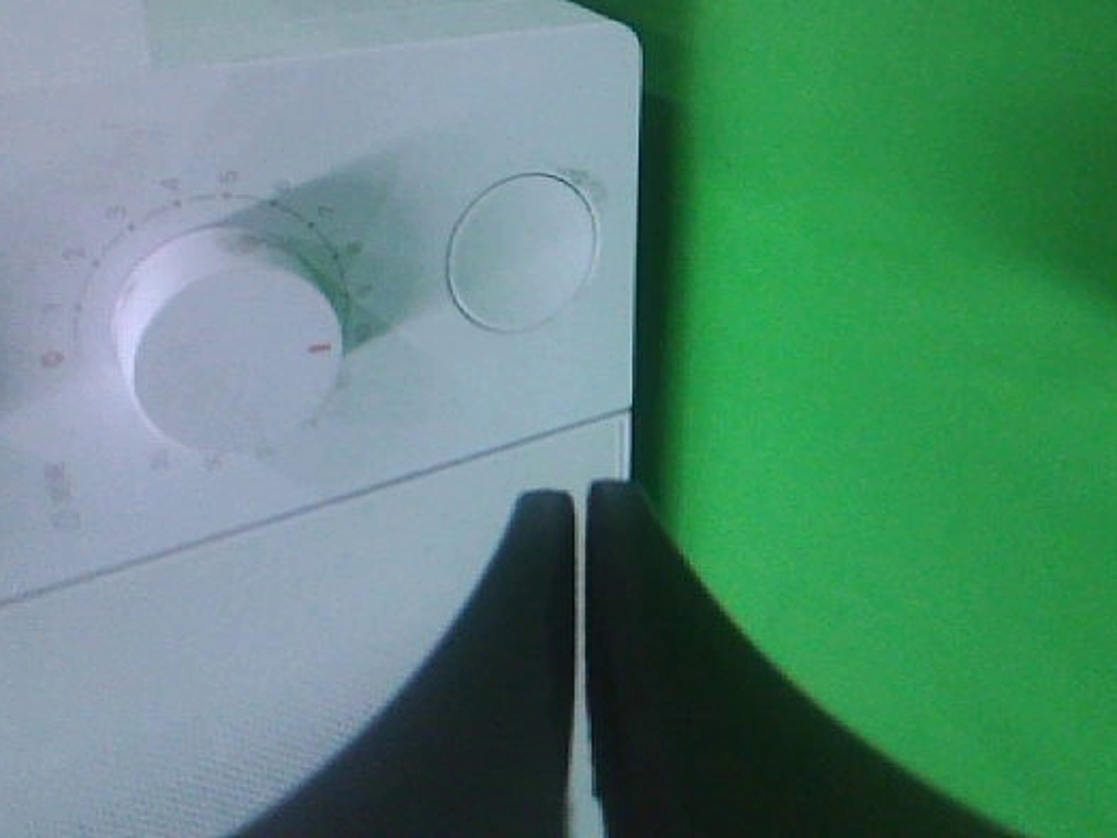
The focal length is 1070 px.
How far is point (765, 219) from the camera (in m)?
0.213
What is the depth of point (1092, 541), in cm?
16.1
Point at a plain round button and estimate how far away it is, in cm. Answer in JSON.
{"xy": [526, 255], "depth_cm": 22.4}
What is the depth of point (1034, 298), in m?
0.160
